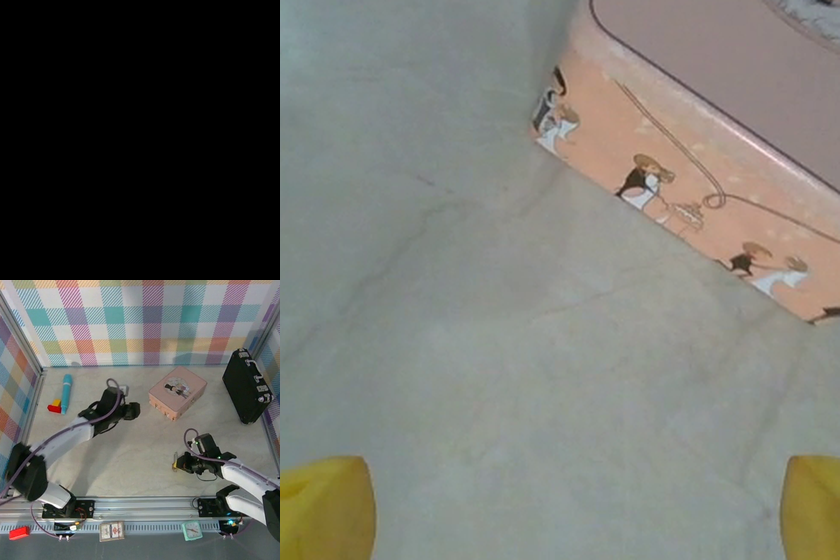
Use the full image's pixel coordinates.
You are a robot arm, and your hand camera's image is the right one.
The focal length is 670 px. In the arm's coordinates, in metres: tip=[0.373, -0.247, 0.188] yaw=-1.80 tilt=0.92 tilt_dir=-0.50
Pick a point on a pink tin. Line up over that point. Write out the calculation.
Pink tin: pixel (839, 84)
Where the gripper would land: (419, 522)
Gap right in the picture ≈ 0.136 m
Gap up in the picture ≈ 0.157 m
Picture right, in the arm's axes = (cos(yaw), sin(yaw)) = (cos(-1.80), sin(-1.80)) = (-0.227, -0.974)
Picture up, in the arm's axes = (-sin(yaw), cos(yaw)) = (0.974, -0.227)
Move = gap right × picture right + gap up × picture up = 0.136 × (-0.227, -0.974) + 0.157 × (0.974, -0.227) = (0.122, -0.168) m
Goal = tip + move = (0.373, -0.247) + (0.122, -0.168) = (0.495, -0.415) m
Distance to move = √(0.122² + (-0.168)²) = 0.208 m
Already lined up (within 0.02 m)? 0.208 ≥ 0.02, so no
